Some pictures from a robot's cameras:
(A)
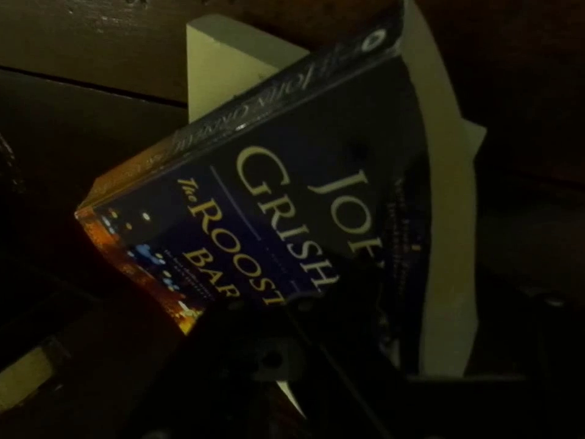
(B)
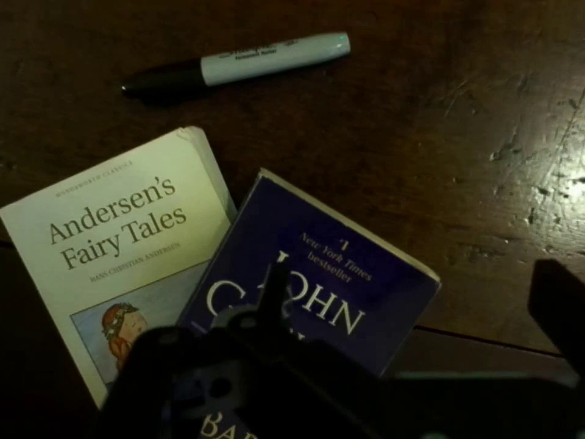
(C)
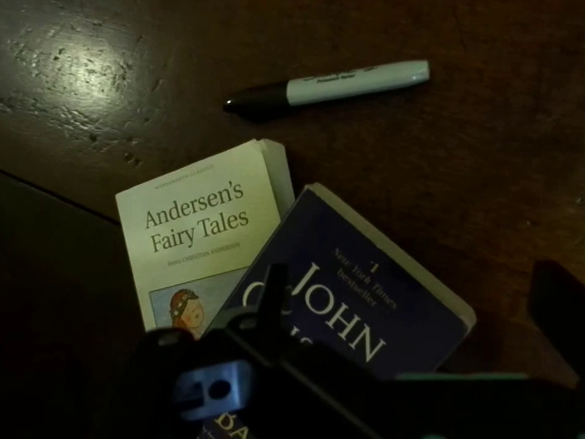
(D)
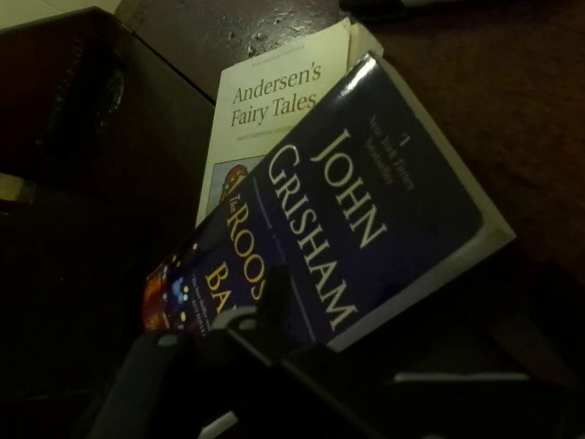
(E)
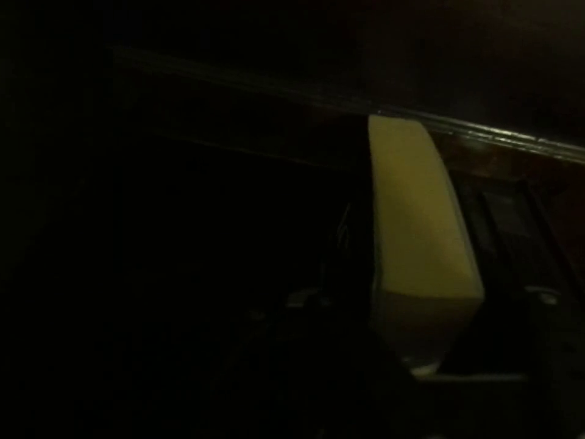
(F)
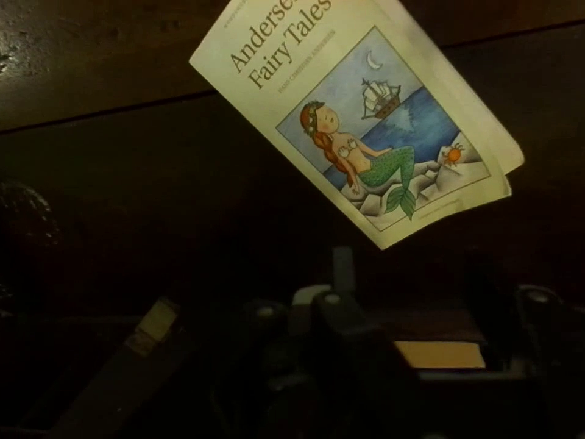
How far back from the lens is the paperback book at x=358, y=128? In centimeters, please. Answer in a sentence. From where the picture was taken, the paperback book at x=358, y=128 is about 30.5 cm away.
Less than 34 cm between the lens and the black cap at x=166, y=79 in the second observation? yes
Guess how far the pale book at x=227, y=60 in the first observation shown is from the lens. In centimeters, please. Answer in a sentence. The image puts the pale book at x=227, y=60 in the first observation shown at a depth of 19.0 cm.
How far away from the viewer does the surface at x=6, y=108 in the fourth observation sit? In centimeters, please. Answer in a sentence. Seen from the camera, the surface at x=6, y=108 in the fourth observation lies at a depth of 61.5 cm.
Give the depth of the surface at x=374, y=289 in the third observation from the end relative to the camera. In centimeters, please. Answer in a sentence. Along the camera's viewing axis, the surface at x=374, y=289 in the third observation from the end is 16.9 cm out.
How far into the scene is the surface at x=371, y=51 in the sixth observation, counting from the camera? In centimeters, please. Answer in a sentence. Relative to the camera, the surface at x=371, y=51 in the sixth observation sits at a depth of 27.8 cm.
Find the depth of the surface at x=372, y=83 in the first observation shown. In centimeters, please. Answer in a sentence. The surface at x=372, y=83 in the first observation shown lies at roughly 10.8 cm from the camera.
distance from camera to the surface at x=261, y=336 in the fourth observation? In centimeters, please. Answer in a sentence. The distance between the lens and the surface at x=261, y=336 in the fourth observation is 11.1 cm.
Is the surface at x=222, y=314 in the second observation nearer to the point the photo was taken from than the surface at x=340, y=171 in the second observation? yes
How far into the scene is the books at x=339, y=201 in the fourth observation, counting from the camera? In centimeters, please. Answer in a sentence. The depth of the books at x=339, y=201 in the fourth observation is 19.0 cm.
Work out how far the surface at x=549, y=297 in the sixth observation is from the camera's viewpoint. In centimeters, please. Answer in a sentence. The range from the camera to the surface at x=549, y=297 in the sixth observation is 12.1 cm.
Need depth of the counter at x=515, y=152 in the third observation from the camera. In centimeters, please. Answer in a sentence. Measured from the camera, the counter at x=515, y=152 in the third observation is 23.2 cm away.
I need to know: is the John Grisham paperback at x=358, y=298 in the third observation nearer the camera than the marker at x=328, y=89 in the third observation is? yes
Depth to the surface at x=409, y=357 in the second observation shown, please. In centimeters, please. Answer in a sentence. The surface at x=409, y=357 in the second observation shown sits 27.5 cm from the camera.
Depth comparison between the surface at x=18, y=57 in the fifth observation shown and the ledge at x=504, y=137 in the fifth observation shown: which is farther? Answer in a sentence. Of the surface at x=18, y=57 in the fifth observation shown and the ledge at x=504, y=137 in the fifth observation shown, the one sitting further away is the ledge at x=504, y=137 in the fifth observation shown.
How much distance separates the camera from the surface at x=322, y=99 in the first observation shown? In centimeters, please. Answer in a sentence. The camera sees the surface at x=322, y=99 in the first observation shown at a depth of 11.7 cm.
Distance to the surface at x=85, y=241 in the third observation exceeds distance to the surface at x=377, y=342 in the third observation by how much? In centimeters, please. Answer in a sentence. With the surface at x=377, y=342 in the third observation set to zero depth, the surface at x=85, y=241 in the third observation sits at 17.7 cm.
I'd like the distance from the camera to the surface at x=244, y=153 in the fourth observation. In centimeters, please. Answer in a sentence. The image puts the surface at x=244, y=153 in the fourth observation at a depth of 30.0 cm.
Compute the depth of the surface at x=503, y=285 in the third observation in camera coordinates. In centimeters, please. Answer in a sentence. The surface at x=503, y=285 in the third observation appears at a camera distance of 23.3 cm.
